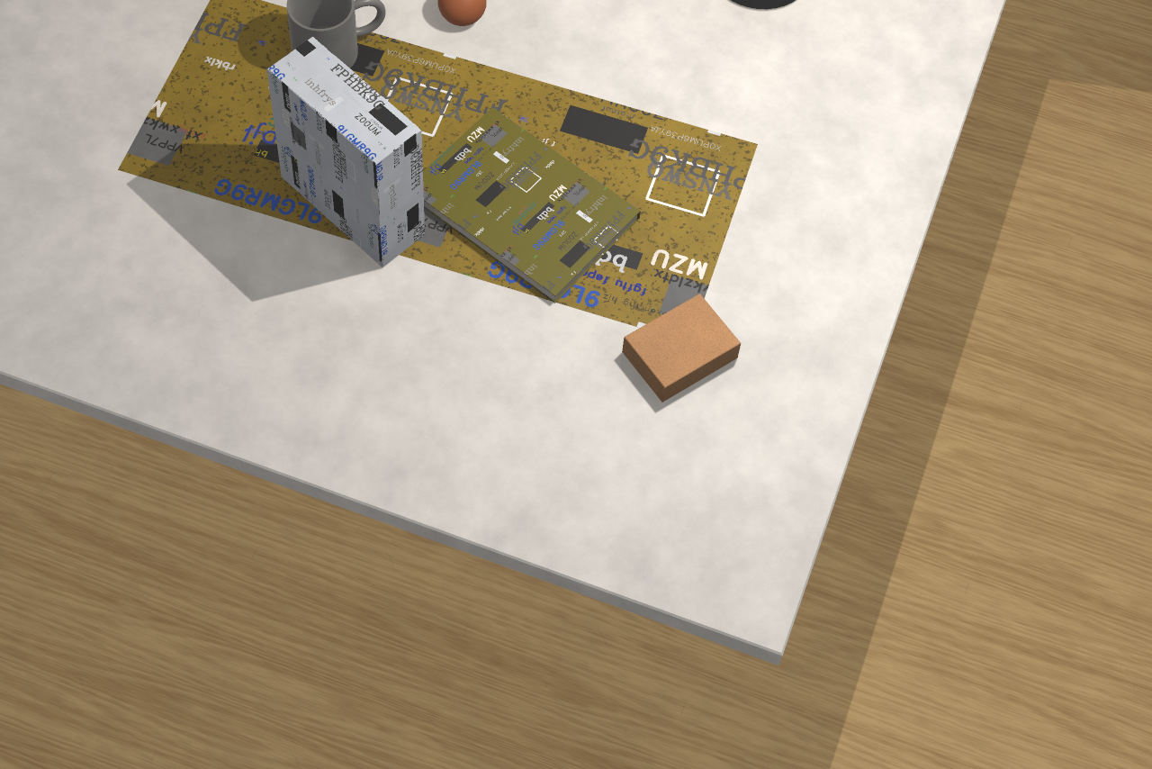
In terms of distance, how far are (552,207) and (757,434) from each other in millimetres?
344

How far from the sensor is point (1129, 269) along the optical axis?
315.0 centimetres

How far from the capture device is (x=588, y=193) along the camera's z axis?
2204mm

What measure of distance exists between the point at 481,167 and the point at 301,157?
206mm

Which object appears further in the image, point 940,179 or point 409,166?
point 940,179

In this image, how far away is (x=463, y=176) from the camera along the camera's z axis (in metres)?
2.206

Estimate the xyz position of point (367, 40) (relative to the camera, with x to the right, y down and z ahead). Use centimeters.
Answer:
(-24.1, -39.8, 231.3)

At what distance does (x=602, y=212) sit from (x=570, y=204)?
0.037 m

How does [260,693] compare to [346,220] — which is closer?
[346,220]

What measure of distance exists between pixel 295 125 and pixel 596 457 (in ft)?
1.533

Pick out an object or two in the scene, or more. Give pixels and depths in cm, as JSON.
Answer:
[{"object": "book", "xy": [525, 204], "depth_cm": 219.2}, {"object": "mug", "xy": [331, 24], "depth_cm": 231.2}]

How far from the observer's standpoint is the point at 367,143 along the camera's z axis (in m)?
2.006

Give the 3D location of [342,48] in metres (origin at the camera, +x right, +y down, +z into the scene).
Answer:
(-0.263, -0.378, 2.250)

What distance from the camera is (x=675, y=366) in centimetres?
208.0

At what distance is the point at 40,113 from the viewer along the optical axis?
88.16 inches

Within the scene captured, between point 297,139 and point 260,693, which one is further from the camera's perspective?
point 260,693

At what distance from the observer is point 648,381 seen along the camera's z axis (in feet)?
6.887

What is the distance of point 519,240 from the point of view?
2.169 metres
